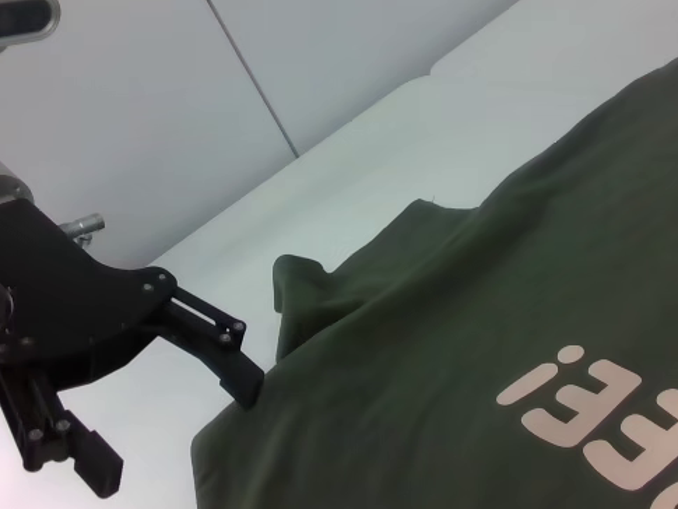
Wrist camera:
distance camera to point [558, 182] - 22.8 in
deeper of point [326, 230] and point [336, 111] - point [336, 111]
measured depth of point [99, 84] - 31.3 in
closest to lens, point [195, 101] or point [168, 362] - point [168, 362]
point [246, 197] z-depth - 33.7 in
